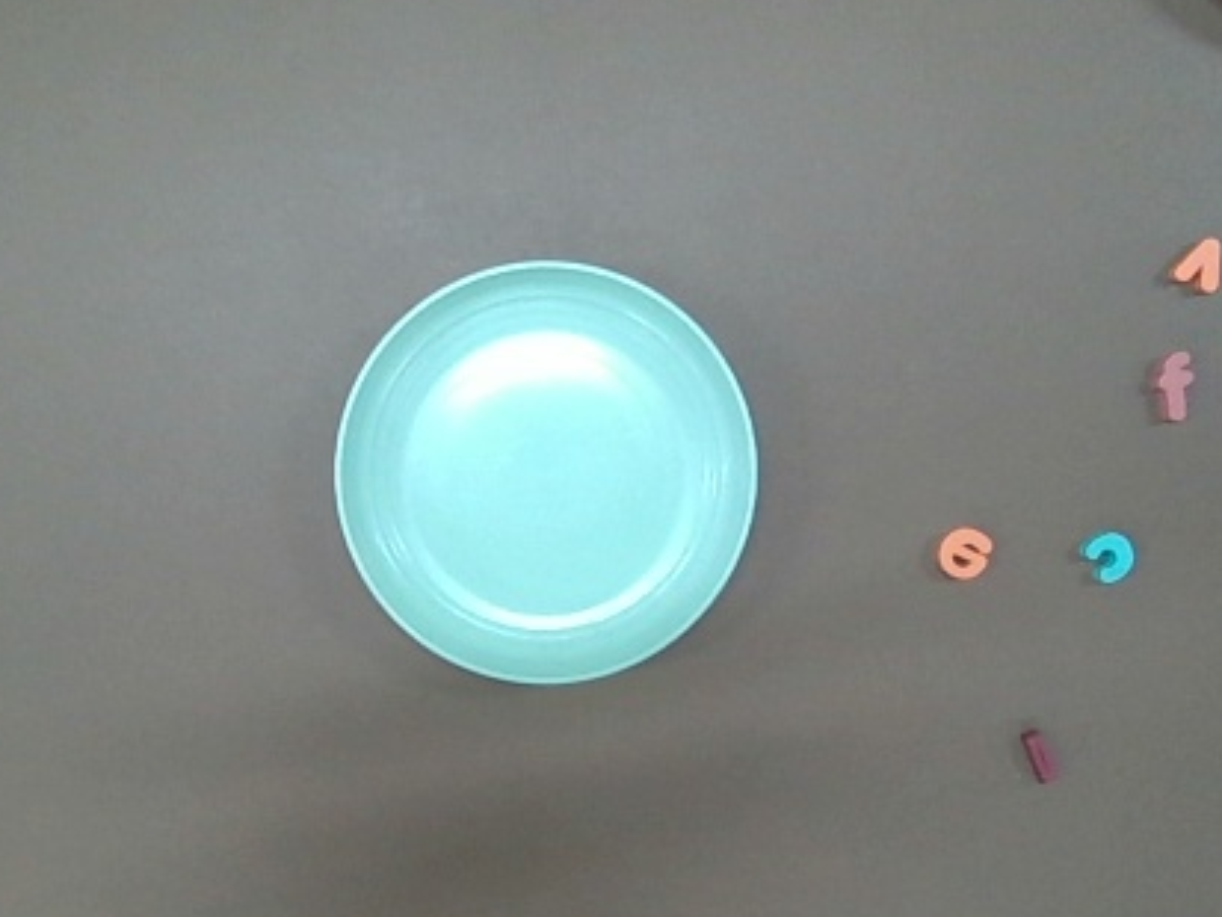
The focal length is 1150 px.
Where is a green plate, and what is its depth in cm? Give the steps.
Location: (548, 471)
Opposite edges: (335, 473), (758, 473)
Size in the image = 758 − 335 = 423 px
Real size ≈ 19.8 cm
Distance = focal length × real size / size in the image = 1150 × 19.8 / 423 = 53.8 cm
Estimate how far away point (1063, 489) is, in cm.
56.9
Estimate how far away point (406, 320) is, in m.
0.525
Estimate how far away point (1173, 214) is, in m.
0.551
